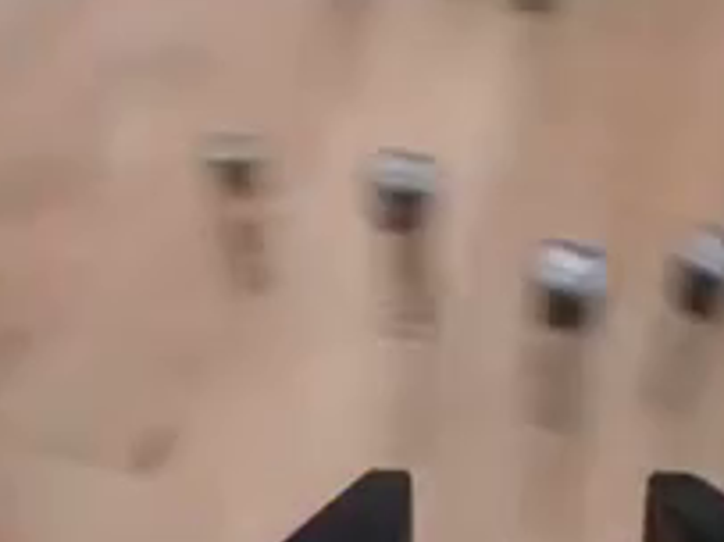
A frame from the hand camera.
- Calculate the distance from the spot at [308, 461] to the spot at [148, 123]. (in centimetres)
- roughly 12.7 centimetres
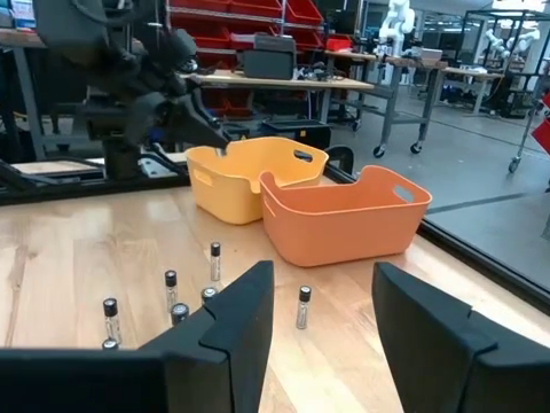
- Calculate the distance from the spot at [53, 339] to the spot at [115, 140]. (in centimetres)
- roughly 33.5 centimetres
